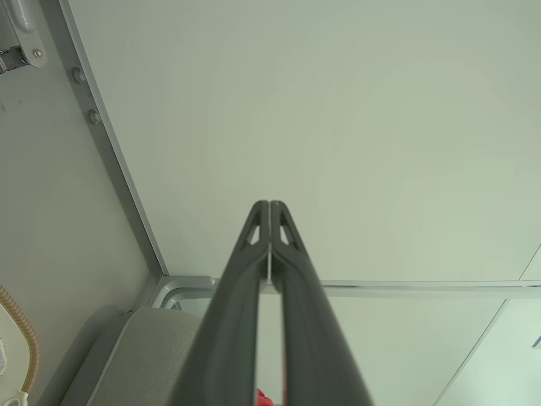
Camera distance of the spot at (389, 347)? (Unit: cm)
101.2 centimetres
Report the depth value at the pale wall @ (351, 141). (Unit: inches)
24.3 inches
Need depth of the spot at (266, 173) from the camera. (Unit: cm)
68.4 centimetres
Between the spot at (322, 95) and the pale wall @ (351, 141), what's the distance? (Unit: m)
0.126 metres
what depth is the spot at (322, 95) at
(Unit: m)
0.567 metres
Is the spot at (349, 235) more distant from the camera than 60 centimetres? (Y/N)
Y
